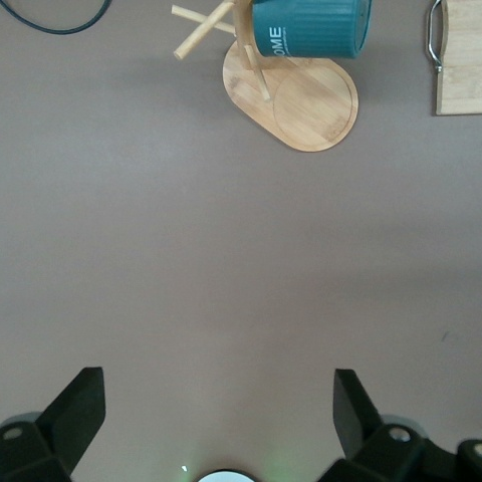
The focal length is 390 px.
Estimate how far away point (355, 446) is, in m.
0.12
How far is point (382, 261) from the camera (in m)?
0.64
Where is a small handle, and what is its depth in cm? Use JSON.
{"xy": [439, 60], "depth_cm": 57.3}
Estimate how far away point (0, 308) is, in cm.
67.9
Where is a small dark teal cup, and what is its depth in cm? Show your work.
Location: (321, 29)
Endpoints: (254, 29), (368, 29)
Size in pixels = 368 - 254 = 114 px
Actual size ≈ 11.3 cm
Distance from the camera = focal length × actual size / size in pixels = 390 × 11.3 / 114 = 38.7 cm
